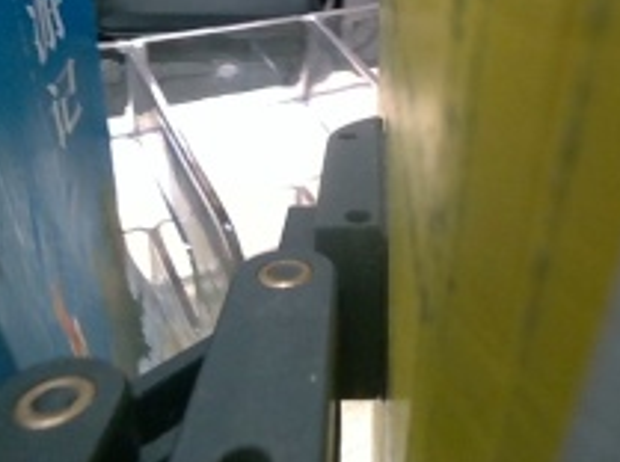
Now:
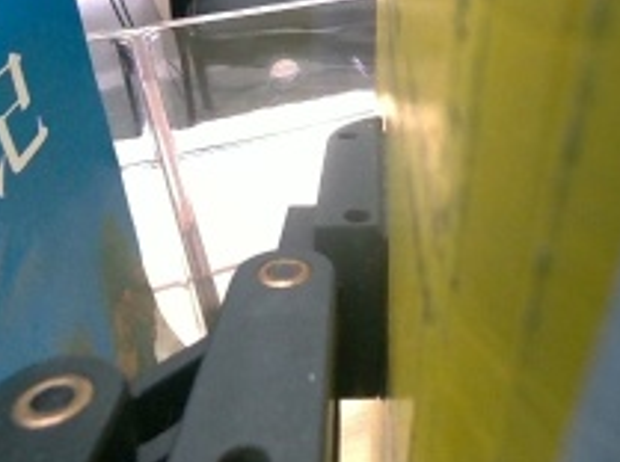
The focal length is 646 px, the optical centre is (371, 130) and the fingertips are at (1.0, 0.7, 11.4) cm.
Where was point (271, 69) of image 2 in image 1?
[216, 65]
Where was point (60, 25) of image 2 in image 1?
[88, 39]
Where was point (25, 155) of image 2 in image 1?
[71, 123]
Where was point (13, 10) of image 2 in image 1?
[71, 31]
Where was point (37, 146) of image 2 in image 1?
[76, 118]
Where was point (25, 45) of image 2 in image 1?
[75, 53]
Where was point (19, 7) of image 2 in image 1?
[73, 29]
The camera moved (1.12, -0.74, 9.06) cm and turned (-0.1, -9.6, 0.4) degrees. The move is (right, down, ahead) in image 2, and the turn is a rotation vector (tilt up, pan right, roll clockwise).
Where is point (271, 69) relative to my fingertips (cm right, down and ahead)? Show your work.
Same point in image 1: (216, 65)
Lens distortion: small
Corrected for the turn = (216, 65) rotated by (0.1, 9.6, -0.4) degrees = (327, 66)
Shift in x = 327 - 271 = 56 px
Pixels from centre = 327 - 371 = -44 px
Depth = (focal length × move right - pixels from centre × move ahead) / shift = (646 × 1.12 - (-44) × 9.06) / 56 = (723.52 - (-398.64)) / 56 = 1122.16 / 56 = 20.0 cm
Right of the camera = (x - centre x) × depth / focal length = (271 - 371) × 20.0 / 646 = -3.1 cm
Down from the camera = (y - centre y) × depth / focal length = (69 - 130) × 20.0 / 646 = -1.9 cm
From the fingertips = (right, down, depth) - fingertips = (-3.1, -1.9, 20.0) - (1.0, 0.7, 11.4) = (-4.1, -2.6, 8.6) cm
Between the fingers? no
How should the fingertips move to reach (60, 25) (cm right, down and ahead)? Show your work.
Same point in image 1: (88, 39)
Lens distortion: small
Corrected for the turn = (88, 39) rotated by (0.1, 9.6, -0.4) degrees = (209, 44)
Shift in x = 209 - 60 = 149 px
Pixels from centre = 209 - 371 = -162 px
Depth = (focal length × move right - pixels from centre × move ahead) / shift = (646 × 1.12 - (-162) × 9.06) / 149 = (723.52 - (-1467.72)) / 149 = 2191.24 / 149 = 14.7 cm
Right of the camera = (x - centre x) × depth / focal length = (60 - 371) × 14.7 / 646 = -7.1 cm
Down from the camera = (y - centre y) × depth / focal length = (25 - 130) × 14.7 / 646 = -2.4 cm
From the fingertips = (right, down, depth) - fingertips = (-7.1, -2.4, 14.7) - (1.0, 0.7, 11.4) = (-8.1, -3.1, 3.3) cm
Between the fingers? no
